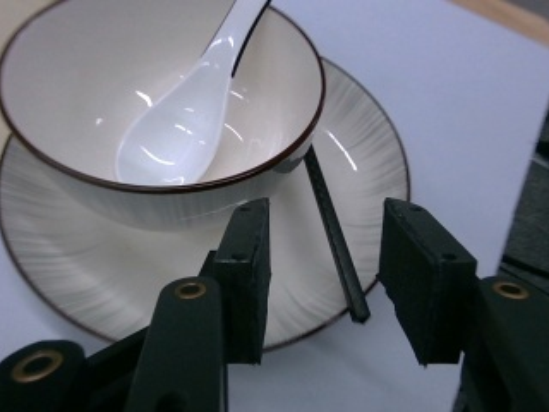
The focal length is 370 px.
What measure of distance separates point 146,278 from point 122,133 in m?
0.07

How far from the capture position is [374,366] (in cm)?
15.8

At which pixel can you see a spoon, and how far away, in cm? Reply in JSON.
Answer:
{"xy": [179, 121], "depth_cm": 16.9}

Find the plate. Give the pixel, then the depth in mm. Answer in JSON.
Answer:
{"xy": [102, 275], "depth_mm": 149}

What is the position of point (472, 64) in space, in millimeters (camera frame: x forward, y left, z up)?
(274, -151, 108)

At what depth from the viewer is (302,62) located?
0.510ft

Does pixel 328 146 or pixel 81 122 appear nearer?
pixel 81 122

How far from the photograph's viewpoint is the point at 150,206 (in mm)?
122

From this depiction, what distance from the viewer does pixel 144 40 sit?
0.569ft

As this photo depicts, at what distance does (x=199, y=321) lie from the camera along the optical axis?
61mm

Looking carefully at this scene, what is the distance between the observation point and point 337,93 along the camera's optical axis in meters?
0.21

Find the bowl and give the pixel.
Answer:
(60,155)

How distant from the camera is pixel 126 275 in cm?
15.3

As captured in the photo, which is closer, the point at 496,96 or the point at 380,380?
the point at 380,380

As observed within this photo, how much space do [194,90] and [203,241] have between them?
0.225ft

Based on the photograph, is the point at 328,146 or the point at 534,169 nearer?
the point at 328,146

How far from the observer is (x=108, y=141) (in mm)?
166

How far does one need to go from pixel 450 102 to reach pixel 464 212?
0.287 ft

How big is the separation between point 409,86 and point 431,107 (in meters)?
0.02

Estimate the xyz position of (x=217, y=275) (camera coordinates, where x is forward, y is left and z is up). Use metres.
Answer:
(0.075, 0.011, -0.014)
